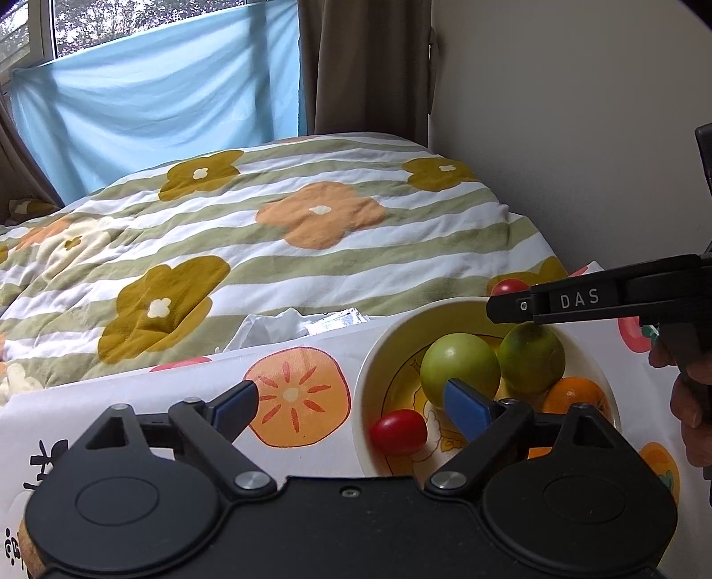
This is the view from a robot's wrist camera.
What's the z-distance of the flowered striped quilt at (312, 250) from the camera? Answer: I'd say 662 mm.
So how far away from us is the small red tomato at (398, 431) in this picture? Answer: 186 mm, roughly.
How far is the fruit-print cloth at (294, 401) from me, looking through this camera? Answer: Around 232 mm.
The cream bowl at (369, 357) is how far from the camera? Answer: About 219 mm.
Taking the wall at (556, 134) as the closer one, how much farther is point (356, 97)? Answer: It's 469 mm deeper.
